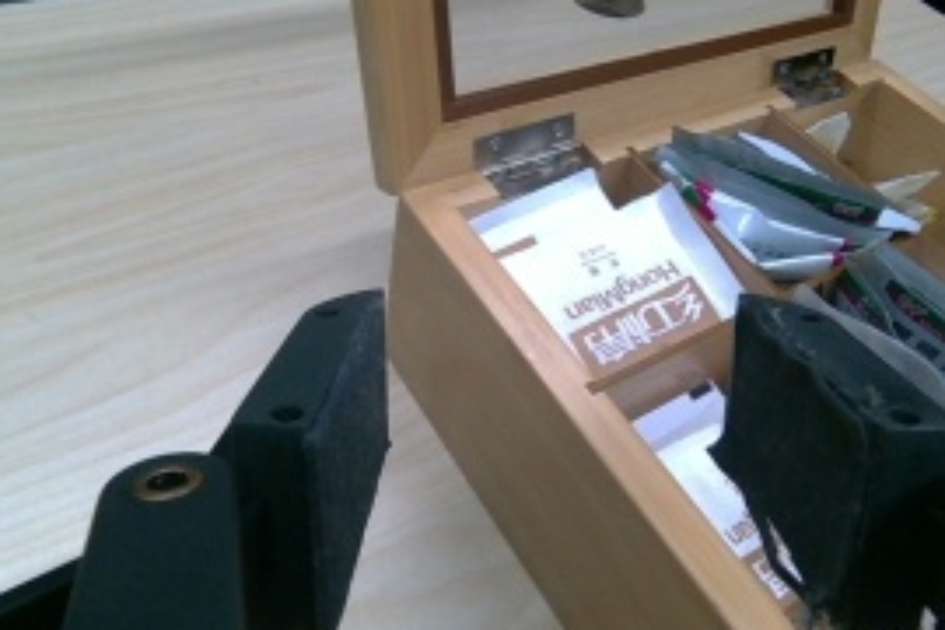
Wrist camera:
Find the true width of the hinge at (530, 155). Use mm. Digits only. 19
